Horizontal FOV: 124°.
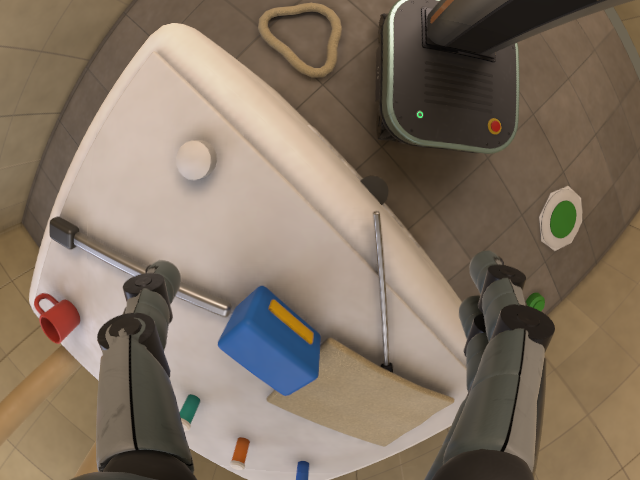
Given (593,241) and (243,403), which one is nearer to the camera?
(243,403)

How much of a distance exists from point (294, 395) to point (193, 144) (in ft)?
1.242

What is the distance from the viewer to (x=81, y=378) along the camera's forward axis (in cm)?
100.6

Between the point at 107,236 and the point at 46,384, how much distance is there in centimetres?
44.9

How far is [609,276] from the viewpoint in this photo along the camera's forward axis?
3.236 ft

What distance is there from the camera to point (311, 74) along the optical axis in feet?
2.904

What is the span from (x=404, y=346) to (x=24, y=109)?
1.561 m

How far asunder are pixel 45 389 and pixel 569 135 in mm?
1940

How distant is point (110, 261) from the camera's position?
0.344 metres

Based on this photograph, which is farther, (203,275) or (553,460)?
(553,460)

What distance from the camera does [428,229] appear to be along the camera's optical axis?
1083 mm

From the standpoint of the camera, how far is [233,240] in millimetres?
345

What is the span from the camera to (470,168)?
0.996 m

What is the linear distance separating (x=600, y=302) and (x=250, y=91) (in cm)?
165.4

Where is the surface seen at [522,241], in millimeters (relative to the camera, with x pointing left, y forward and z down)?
(-880, 1081, 7)

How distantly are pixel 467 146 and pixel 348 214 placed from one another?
600mm

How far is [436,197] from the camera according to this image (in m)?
1.040

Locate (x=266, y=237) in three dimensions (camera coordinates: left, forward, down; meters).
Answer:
(0.062, 0.342, -0.003)

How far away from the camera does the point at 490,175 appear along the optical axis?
99.9 centimetres

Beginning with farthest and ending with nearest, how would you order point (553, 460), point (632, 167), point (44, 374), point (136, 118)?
point (632, 167) → point (553, 460) → point (44, 374) → point (136, 118)

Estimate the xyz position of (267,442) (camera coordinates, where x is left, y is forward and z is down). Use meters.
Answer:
(0.104, 0.487, 0.402)

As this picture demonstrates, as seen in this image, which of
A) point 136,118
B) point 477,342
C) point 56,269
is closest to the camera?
point 477,342

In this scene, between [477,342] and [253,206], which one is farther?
[253,206]
